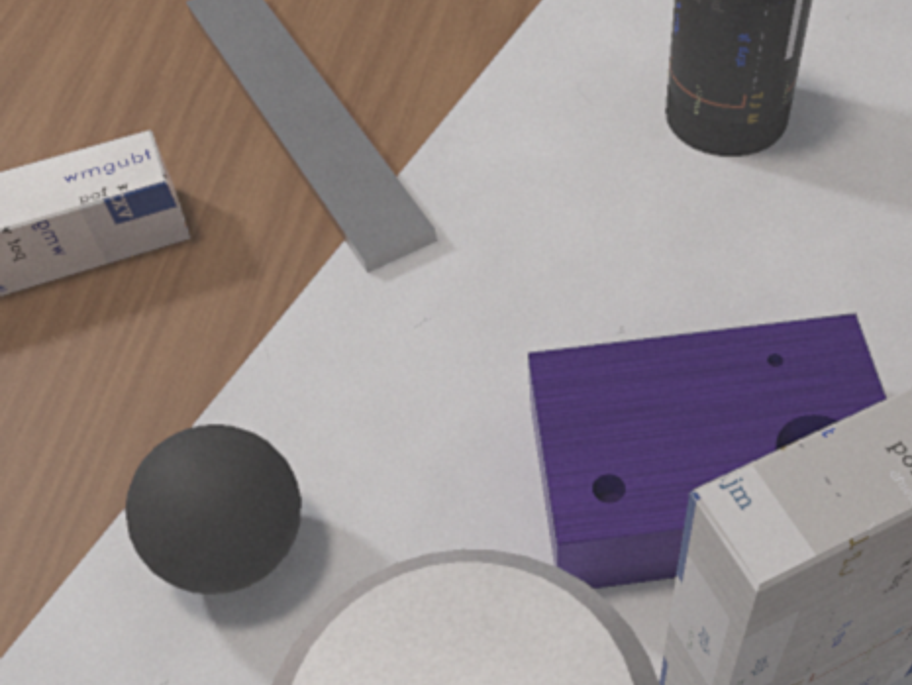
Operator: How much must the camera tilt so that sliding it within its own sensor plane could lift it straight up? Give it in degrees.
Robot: 53
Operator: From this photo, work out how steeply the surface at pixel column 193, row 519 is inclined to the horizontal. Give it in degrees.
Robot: 36
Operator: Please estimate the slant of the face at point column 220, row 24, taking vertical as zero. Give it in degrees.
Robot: 90
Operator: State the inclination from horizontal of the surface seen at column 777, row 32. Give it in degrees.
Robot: 90
